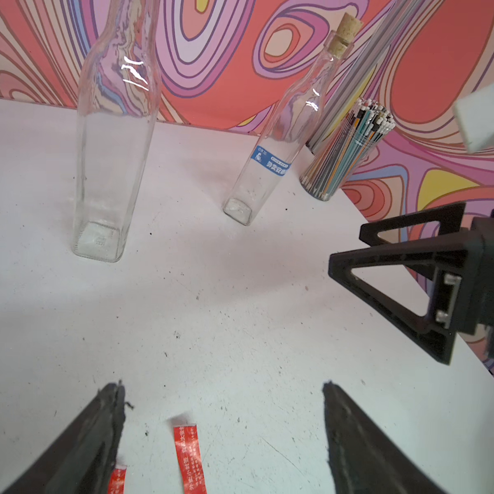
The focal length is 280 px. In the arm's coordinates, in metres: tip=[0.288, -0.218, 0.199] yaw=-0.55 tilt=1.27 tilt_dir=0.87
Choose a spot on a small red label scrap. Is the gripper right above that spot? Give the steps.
Small red label scrap: pixel (185, 434)
Going straight down, the gripper lands at: (120, 471)
Error right in the image ≈ 0.050 m
Error up in the image ≈ 0.026 m
Image right, in the arm's axes = (cos(yaw), sin(yaw)) = (cos(-0.55), sin(-0.55)) = (0.853, -0.523)
Image up, in the arm's axes = (-sin(yaw), cos(yaw)) = (0.523, 0.853)
Move = error right × image right + error up × image up = 0.050 × (0.853, -0.523) + 0.026 × (0.523, 0.853) = (0.056, -0.004) m
New position = tip + move = (0.288, -0.218) + (0.056, -0.004) = (0.344, -0.222) m
Length of the move = √(0.056² + (-0.004)²) = 0.056 m
Lined up (within 0.02 m)? 0.056 ≥ 0.02, so no
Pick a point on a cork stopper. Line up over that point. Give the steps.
Cork stopper: pixel (350, 24)
Going straight down, the gripper lands at: (120, 471)
Error right in the image ≈ 0.107 m
Error up in the image ≈ 0.320 m
Image right, in the arm's axes = (cos(yaw), sin(yaw)) = (cos(-0.55), sin(-0.55)) = (0.853, -0.523)
Image up, in the arm's axes = (-sin(yaw), cos(yaw)) = (0.523, 0.853)
Move = error right × image right + error up × image up = 0.107 × (0.853, -0.523) + 0.320 × (0.523, 0.853) = (0.259, 0.217) m
New position = tip + move = (0.288, -0.218) + (0.259, 0.217) = (0.547, -0.001) m
Length of the move = √(0.259² + 0.217²) = 0.338 m
Lined up before the move (within 0.02 m)? 0.338 ≥ 0.02, so no
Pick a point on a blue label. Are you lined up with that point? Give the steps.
Blue label: pixel (276, 165)
Going straight down, the gripper lands at: (120, 471)
Error right in the image ≈ 0.113 m
Error up in the image ≈ 0.299 m
Image right, in the arm's axes = (cos(yaw), sin(yaw)) = (cos(-0.55), sin(-0.55)) = (0.853, -0.523)
Image up, in the arm's axes = (-sin(yaw), cos(yaw)) = (0.523, 0.853)
Move = error right × image right + error up × image up = 0.113 × (0.853, -0.523) + 0.299 × (0.523, 0.853) = (0.253, 0.196) m
New position = tip + move = (0.288, -0.218) + (0.253, 0.196) = (0.541, -0.022) m
Length of the move = √(0.253² + 0.196²) = 0.320 m
Lined up (within 0.02 m)? 0.320 ≥ 0.02, so no
